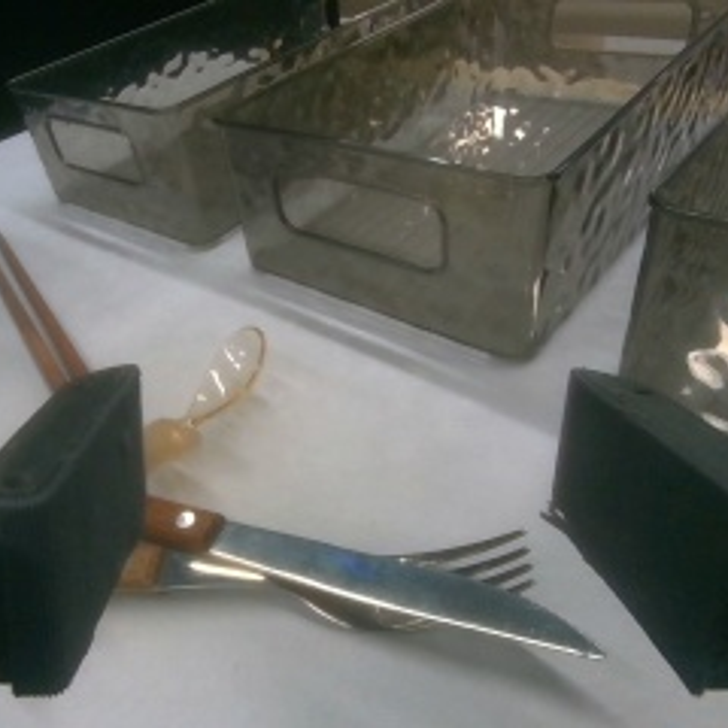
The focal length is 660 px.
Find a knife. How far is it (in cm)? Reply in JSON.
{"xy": [383, 583], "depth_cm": 18.0}
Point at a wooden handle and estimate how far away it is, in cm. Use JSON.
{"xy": [180, 526], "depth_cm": 20.0}
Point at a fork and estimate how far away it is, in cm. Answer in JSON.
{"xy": [165, 568], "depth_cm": 19.3}
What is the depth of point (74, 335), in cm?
31.3
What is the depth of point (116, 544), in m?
0.088
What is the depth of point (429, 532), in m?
0.202
